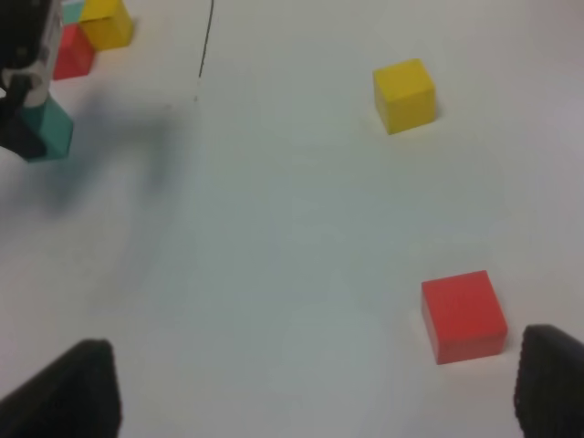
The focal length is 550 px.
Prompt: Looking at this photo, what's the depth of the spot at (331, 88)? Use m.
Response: The depth is 0.481 m.

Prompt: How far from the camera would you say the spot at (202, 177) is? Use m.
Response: It's about 0.444 m away.

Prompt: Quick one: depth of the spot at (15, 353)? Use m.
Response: It's roughly 0.373 m from the lens.

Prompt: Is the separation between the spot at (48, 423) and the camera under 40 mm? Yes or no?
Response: no

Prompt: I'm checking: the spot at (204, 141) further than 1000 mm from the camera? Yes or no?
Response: no

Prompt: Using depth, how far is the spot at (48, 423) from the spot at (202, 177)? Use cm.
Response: It comes to 36.2 cm.

